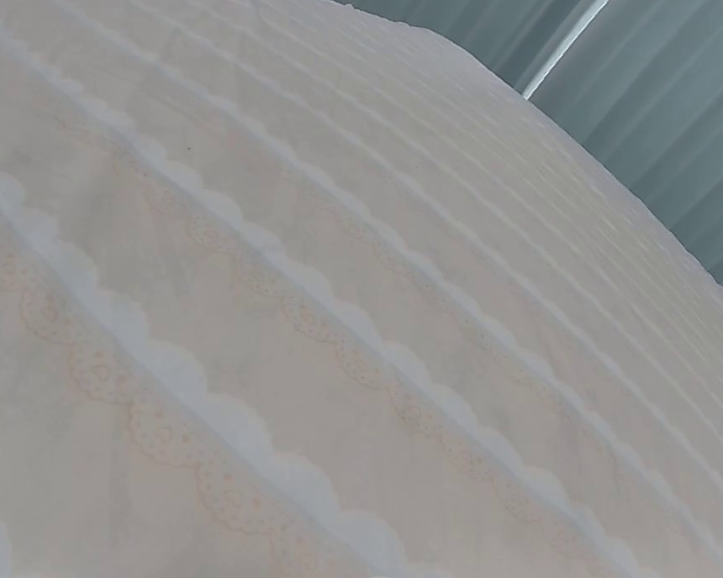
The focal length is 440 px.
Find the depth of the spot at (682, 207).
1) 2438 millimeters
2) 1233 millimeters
2) 1233 millimeters
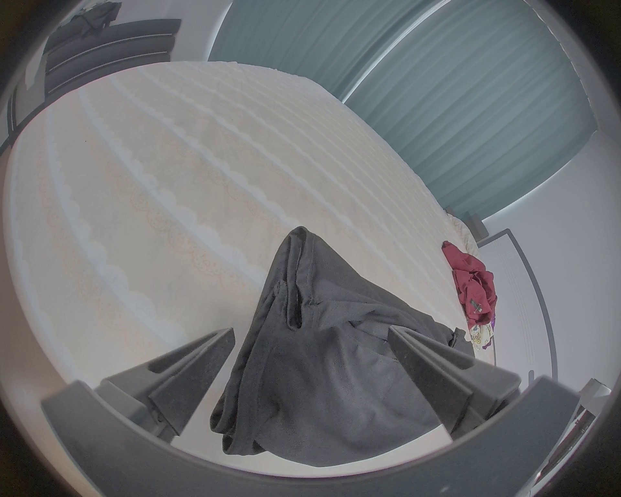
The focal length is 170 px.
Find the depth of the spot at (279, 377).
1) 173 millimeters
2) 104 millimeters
2) 104 millimeters
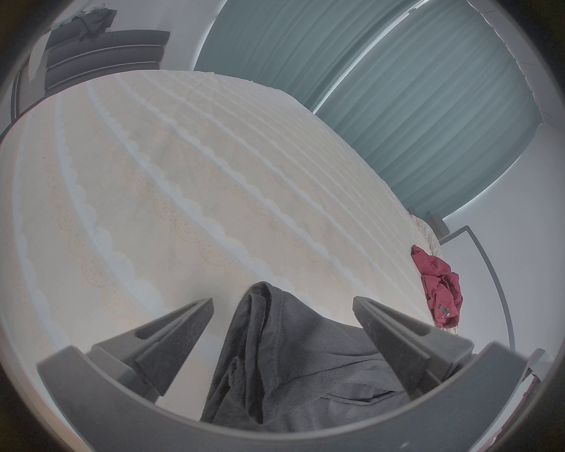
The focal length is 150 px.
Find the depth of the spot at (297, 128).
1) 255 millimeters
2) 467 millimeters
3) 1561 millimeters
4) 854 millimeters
2) 467 millimeters
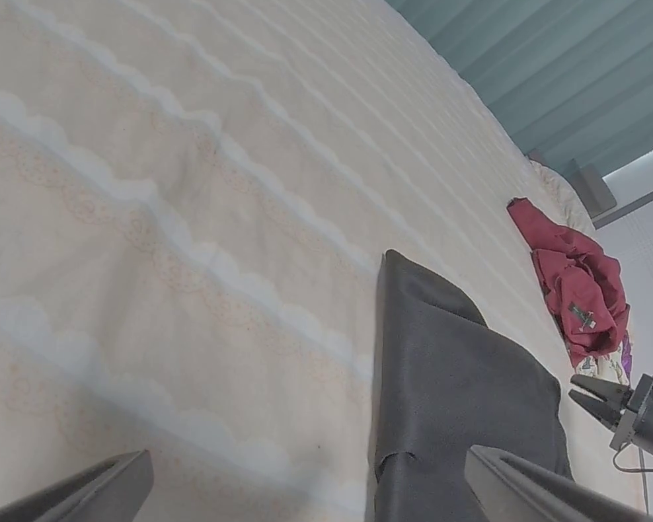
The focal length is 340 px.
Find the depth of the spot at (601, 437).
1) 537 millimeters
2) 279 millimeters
1) 537 millimeters
